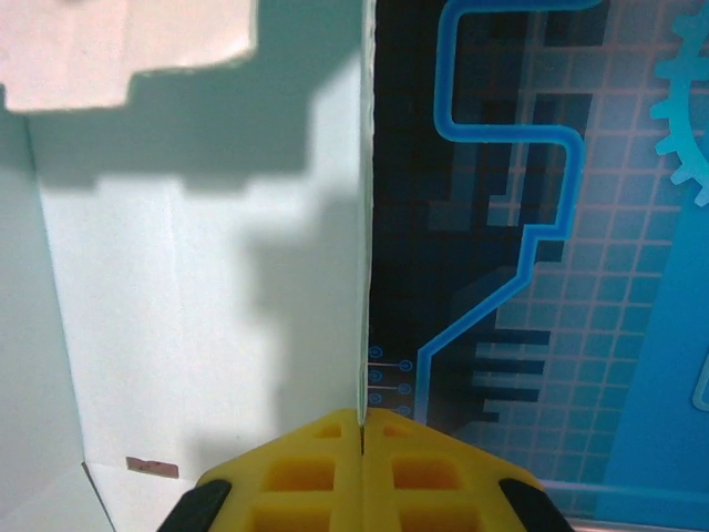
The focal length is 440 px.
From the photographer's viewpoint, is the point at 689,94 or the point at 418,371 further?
the point at 418,371

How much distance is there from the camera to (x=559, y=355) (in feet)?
1.726

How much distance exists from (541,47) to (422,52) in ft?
0.360

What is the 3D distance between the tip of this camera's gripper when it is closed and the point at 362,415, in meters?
0.010

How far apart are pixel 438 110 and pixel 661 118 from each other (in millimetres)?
214

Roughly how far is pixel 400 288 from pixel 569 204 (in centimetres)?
20.4

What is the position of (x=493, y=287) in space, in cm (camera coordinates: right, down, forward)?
(15.9, 2.0, 50.1)

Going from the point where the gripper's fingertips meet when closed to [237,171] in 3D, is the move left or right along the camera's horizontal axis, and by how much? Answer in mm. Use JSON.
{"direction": "left", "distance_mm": 35}

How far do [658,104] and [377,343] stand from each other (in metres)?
0.387

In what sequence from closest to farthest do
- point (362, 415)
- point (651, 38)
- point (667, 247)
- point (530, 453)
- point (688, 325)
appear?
point (362, 415), point (651, 38), point (667, 247), point (688, 325), point (530, 453)

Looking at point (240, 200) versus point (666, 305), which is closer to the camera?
point (240, 200)

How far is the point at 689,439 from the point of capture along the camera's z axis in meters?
0.550

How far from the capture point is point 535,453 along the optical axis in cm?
58.8

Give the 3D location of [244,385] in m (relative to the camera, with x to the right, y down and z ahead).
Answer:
(-0.036, 0.037, 0.139)

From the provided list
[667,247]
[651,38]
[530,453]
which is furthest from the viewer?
[530,453]

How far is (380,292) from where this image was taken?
0.518 m

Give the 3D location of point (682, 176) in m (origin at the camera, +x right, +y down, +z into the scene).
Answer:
(0.329, -0.094, 0.432)

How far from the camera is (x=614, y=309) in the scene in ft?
1.624

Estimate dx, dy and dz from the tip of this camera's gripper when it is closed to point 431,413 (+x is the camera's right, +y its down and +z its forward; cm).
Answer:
(10.0, 15.8, 48.9)

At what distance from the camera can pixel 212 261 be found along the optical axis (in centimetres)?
13.1

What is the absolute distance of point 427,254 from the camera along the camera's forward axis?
1.619 ft

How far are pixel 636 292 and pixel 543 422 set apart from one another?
20.7cm

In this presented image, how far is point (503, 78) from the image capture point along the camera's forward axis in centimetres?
41.5

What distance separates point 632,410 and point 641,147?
0.329 m

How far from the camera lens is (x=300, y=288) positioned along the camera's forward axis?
0.128m

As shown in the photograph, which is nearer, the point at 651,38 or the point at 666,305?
the point at 651,38

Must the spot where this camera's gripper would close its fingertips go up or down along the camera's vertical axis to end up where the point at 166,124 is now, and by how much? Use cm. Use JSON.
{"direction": "up", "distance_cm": 7.6}
